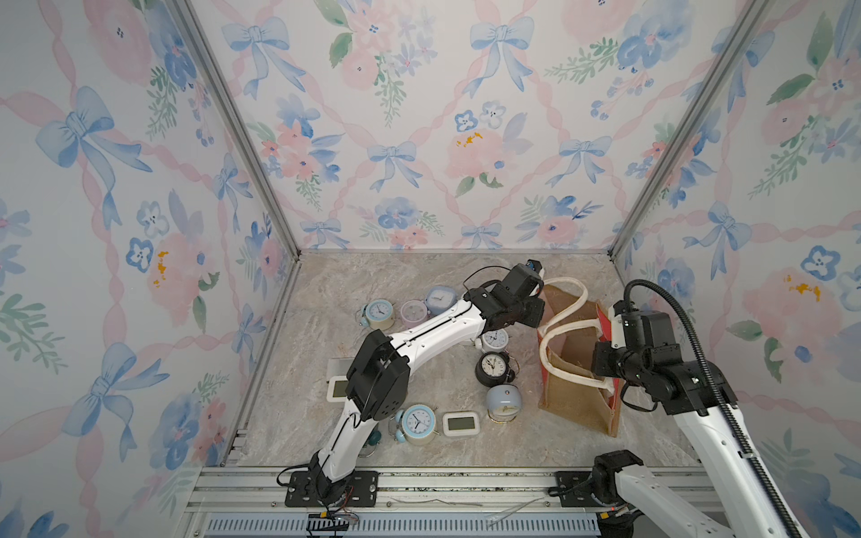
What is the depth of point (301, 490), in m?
0.751
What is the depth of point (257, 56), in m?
0.787
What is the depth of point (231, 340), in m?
0.897
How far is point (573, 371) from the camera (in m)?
0.697
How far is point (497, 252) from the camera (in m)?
1.244
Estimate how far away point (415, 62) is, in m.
0.810
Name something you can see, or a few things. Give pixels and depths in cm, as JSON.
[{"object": "aluminium front rail frame", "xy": [416, 492], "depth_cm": 76.4}]
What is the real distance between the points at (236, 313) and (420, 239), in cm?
63.3
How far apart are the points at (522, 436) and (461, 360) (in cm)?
25.3
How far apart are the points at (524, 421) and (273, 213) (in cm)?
98.5
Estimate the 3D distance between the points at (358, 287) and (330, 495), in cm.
63.3
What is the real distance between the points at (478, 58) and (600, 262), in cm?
78.9
